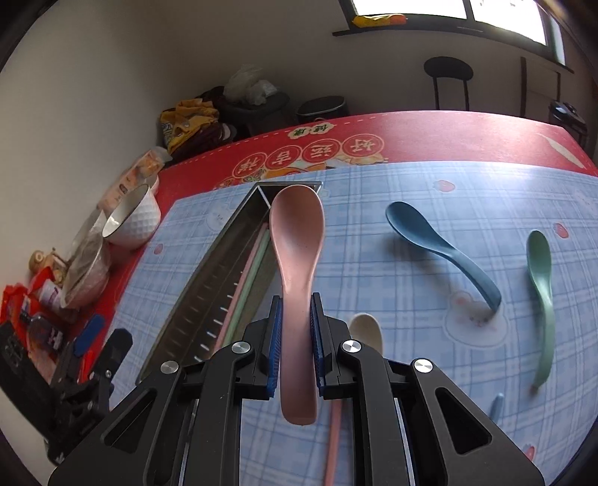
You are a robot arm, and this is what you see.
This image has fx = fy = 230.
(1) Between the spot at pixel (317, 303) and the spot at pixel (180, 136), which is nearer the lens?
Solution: spot at pixel (317, 303)
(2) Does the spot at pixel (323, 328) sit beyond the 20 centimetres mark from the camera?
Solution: no
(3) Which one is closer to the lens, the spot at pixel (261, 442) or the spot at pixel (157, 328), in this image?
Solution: spot at pixel (261, 442)
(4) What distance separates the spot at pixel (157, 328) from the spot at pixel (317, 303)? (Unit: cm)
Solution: 25.3
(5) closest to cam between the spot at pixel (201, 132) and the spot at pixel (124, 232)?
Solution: spot at pixel (124, 232)
